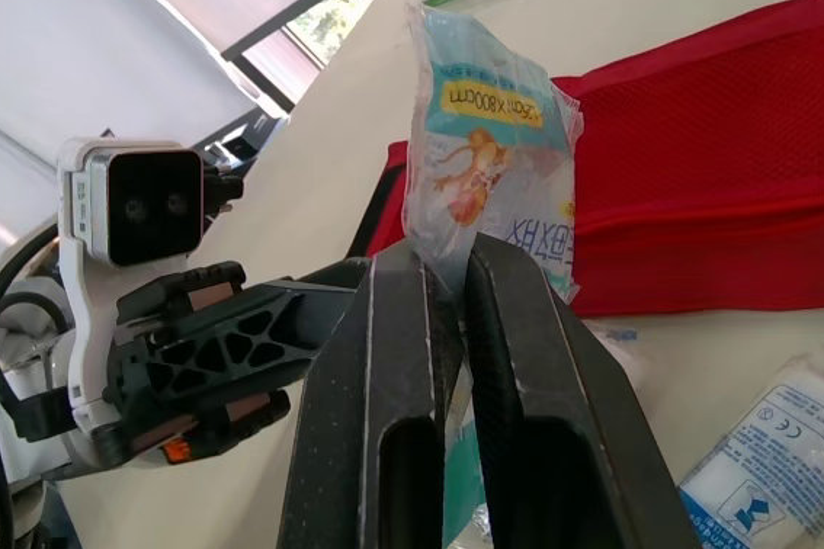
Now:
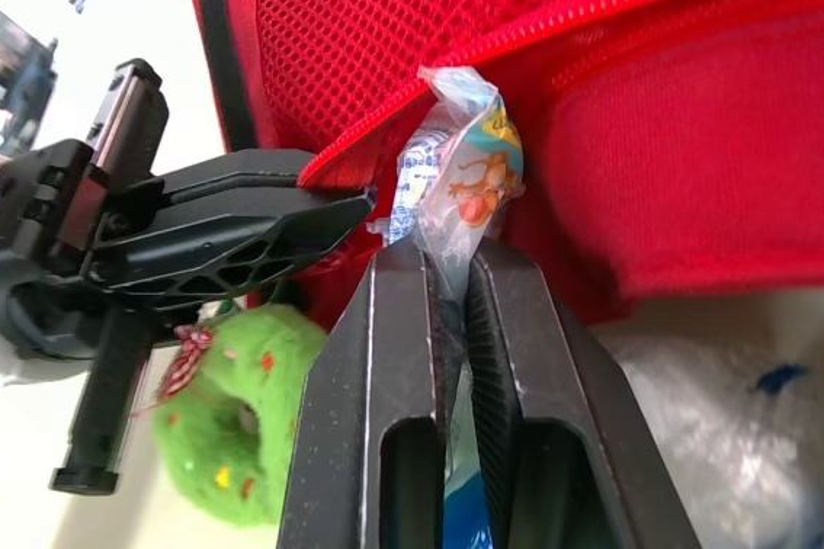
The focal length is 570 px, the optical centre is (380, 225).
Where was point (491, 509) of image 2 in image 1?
on the gripper
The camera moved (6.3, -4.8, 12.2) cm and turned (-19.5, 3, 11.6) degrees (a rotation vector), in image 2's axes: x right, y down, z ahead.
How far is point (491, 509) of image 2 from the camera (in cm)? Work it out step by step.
Same point in image 1: it moves with the camera, so can't triangulate
Estimated depth ~ 7.0 cm
